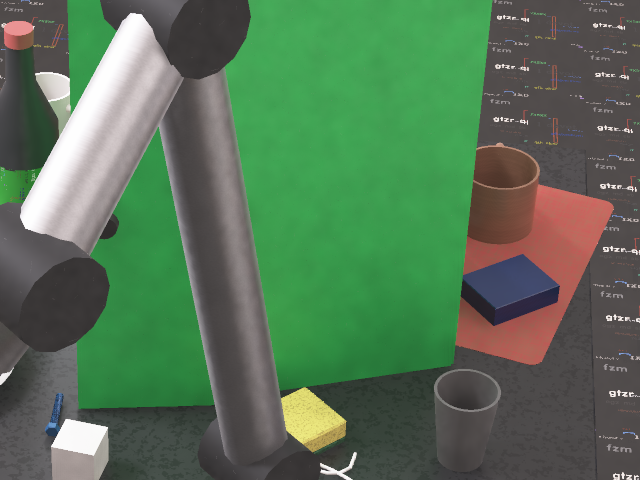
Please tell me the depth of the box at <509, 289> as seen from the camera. 2.29 m
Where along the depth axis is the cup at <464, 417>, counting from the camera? 2.03 m
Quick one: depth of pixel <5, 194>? 2.23 m
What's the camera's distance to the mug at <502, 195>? 2.36 m
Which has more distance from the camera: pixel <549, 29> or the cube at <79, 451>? Pixel <549, 29>
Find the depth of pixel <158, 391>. 2.12 m
